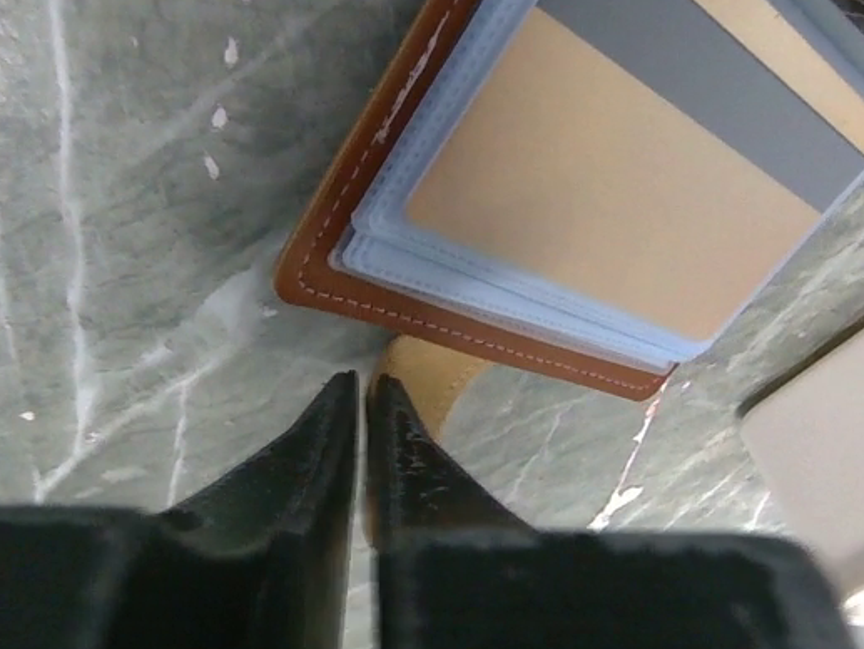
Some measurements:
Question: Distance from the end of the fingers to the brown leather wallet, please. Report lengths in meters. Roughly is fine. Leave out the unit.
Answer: 0.04

